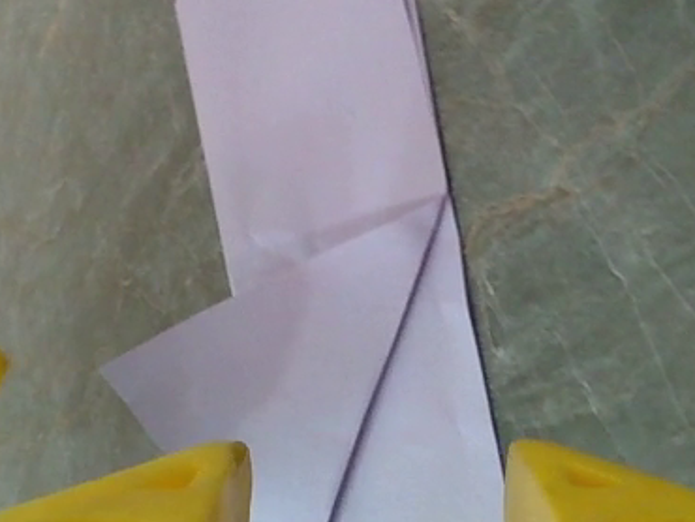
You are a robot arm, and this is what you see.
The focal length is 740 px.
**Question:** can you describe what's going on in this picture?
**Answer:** a pale, pinkish-white sheet of folded paper lies on a greenish, veined surface that looks like stone. one part of it is folded over at an angle and sticks out to the left. two yellow gripper fingers show at the bottom corners, and there's a bit of something yellow at the left edge.

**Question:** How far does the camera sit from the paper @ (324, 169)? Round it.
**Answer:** About 20cm

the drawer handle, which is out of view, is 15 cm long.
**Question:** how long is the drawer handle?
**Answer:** the drawer handle is 15 cm long.

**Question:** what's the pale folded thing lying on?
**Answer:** a greenish-grey stone-like surface

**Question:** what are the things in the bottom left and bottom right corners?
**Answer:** they look like the yellow fingers of the gripper.

